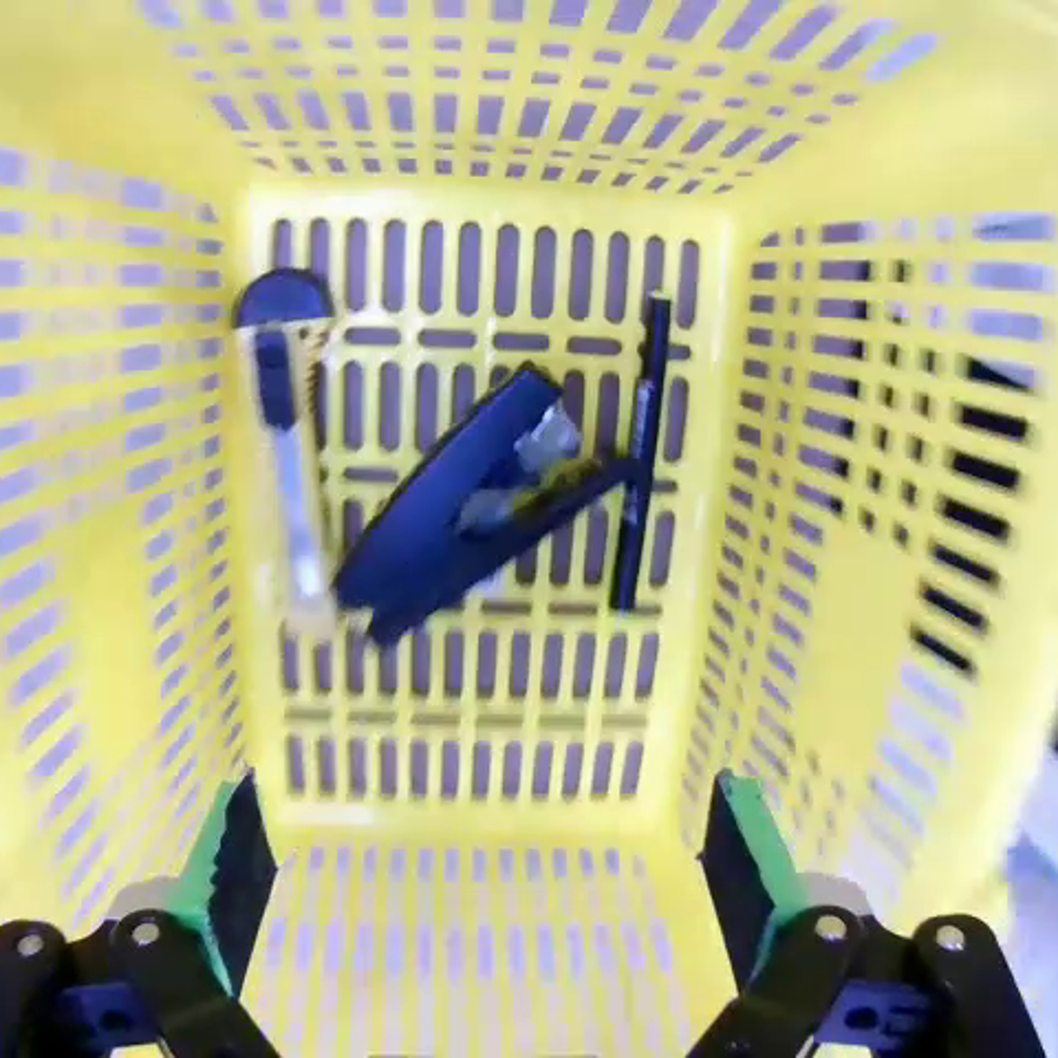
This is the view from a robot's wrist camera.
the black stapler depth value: 0.295 m
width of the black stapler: 0.049 m
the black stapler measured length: 0.107 m
